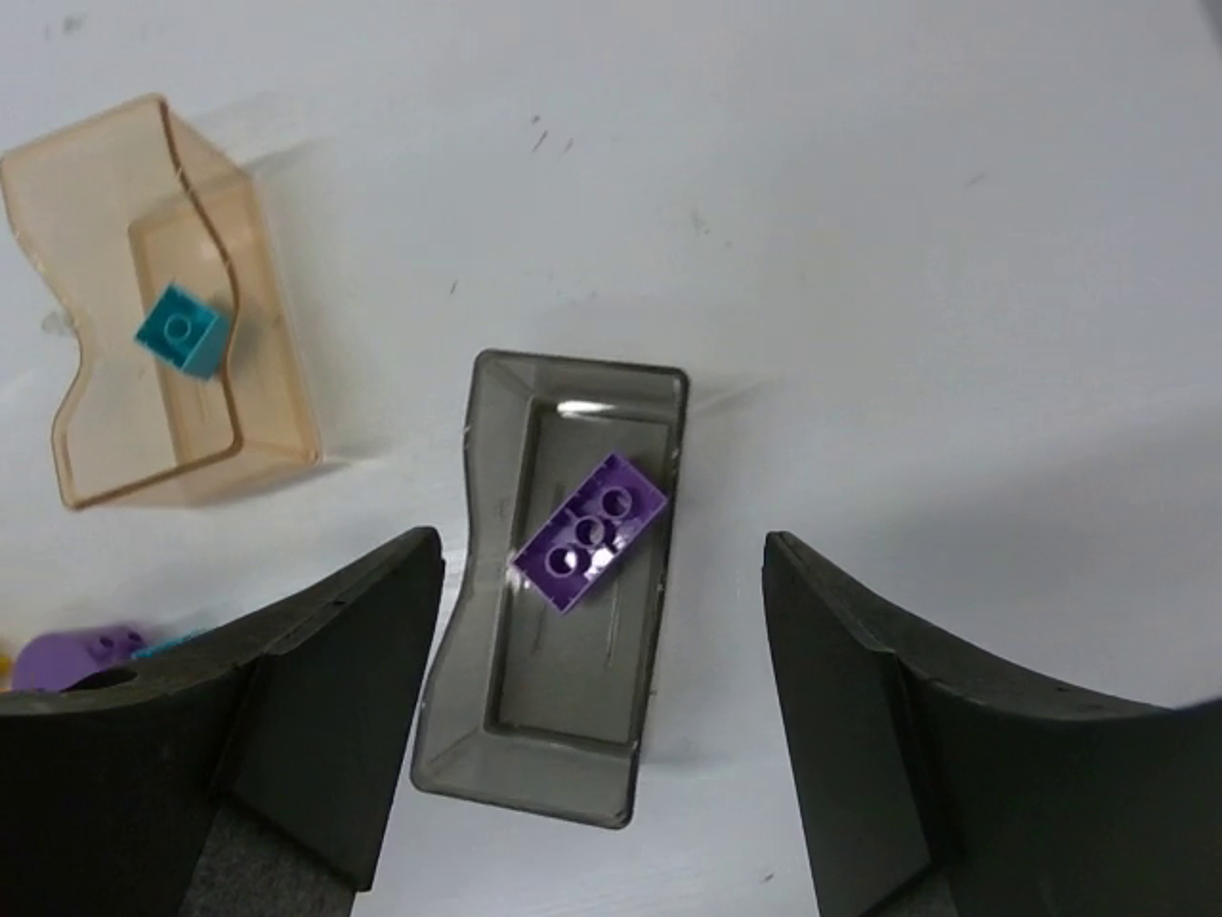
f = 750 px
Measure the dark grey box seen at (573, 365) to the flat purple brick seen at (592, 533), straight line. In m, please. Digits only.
0.073
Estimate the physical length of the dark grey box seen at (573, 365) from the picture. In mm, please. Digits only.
157
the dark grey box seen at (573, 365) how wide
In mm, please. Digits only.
84
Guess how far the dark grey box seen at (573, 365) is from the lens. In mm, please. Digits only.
271
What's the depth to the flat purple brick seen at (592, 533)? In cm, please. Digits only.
30.6
